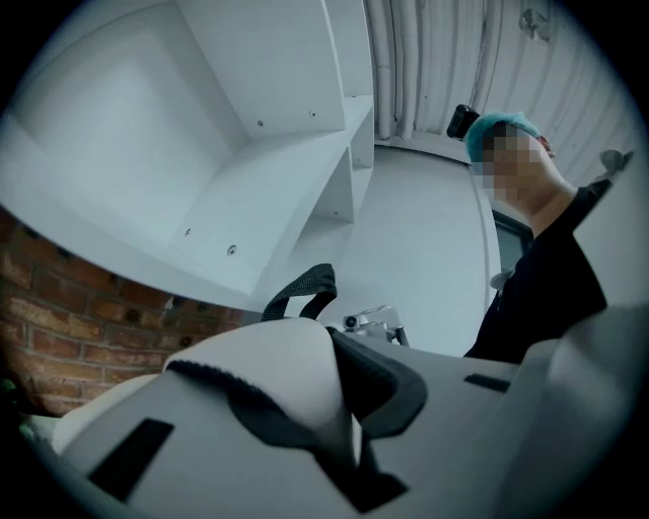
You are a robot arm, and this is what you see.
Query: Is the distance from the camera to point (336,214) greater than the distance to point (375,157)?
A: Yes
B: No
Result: B: No
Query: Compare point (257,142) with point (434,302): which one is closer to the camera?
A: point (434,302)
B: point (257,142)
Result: B: point (257,142)
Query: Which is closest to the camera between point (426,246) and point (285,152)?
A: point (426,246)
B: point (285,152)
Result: B: point (285,152)
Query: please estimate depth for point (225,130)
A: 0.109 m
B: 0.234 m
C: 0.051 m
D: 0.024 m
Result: B: 0.234 m
